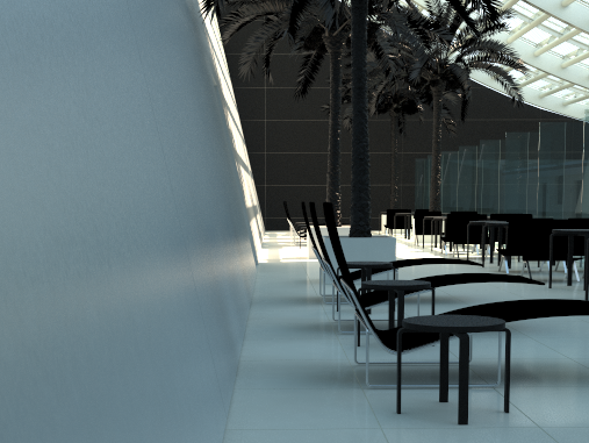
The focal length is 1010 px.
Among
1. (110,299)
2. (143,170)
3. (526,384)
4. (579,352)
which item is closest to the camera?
(110,299)

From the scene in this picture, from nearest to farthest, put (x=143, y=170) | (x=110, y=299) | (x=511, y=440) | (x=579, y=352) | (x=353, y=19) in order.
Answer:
(x=110, y=299) → (x=143, y=170) → (x=511, y=440) → (x=579, y=352) → (x=353, y=19)

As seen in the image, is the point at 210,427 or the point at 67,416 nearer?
the point at 67,416

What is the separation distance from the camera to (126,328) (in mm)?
2906

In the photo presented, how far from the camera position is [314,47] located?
69.0 ft

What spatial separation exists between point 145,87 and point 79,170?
247cm

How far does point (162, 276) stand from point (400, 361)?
190cm

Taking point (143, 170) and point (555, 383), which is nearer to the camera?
point (143, 170)

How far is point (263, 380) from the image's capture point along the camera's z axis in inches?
257

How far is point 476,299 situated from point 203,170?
4711mm

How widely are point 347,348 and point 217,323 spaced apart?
203 cm

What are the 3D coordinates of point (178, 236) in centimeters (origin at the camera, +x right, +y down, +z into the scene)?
(-58, 8, 505)

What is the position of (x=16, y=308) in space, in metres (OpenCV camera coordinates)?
(-0.50, 0.16, 1.82)

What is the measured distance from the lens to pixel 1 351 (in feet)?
5.46

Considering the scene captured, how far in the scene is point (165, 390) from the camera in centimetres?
338

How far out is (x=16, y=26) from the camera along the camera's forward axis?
2.44 meters

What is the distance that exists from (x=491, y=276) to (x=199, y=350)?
5.19 m

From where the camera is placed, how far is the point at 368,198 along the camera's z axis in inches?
580

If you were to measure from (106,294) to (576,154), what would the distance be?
17.4 metres

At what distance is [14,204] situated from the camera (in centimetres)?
199

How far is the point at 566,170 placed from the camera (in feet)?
64.8

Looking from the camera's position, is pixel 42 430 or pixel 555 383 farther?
pixel 555 383

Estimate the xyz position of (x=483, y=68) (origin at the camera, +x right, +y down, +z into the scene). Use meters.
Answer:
(5.13, -4.10, 28.04)
